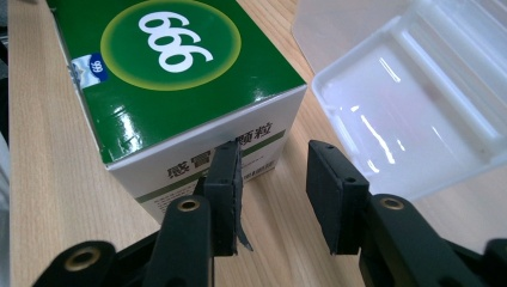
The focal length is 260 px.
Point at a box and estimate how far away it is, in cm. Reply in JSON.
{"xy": [189, 85], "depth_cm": 9.4}
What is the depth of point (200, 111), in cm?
8.2
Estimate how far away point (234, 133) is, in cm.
8.6
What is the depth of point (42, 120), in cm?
16.5
